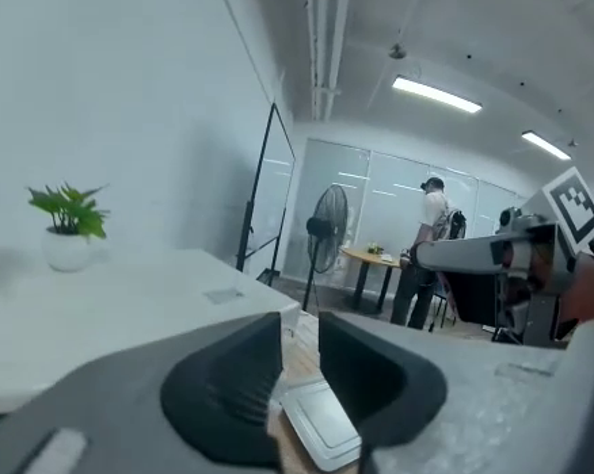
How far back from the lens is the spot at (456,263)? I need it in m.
0.14 m
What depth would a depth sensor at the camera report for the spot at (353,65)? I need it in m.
2.35 m
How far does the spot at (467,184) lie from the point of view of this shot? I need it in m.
2.92 m
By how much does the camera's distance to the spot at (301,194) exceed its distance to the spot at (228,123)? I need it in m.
2.09 m
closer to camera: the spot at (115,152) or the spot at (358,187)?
The spot at (115,152)
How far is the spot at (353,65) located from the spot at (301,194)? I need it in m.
2.17 m
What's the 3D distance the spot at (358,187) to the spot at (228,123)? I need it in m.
2.45 m
